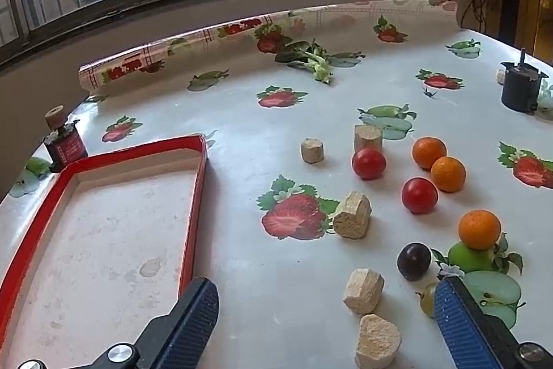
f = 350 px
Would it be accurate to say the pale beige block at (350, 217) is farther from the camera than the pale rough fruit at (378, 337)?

yes

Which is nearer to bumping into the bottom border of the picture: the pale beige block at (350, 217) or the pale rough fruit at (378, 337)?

the pale rough fruit

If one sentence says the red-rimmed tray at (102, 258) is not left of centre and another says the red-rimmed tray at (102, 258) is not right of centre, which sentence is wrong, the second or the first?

the first

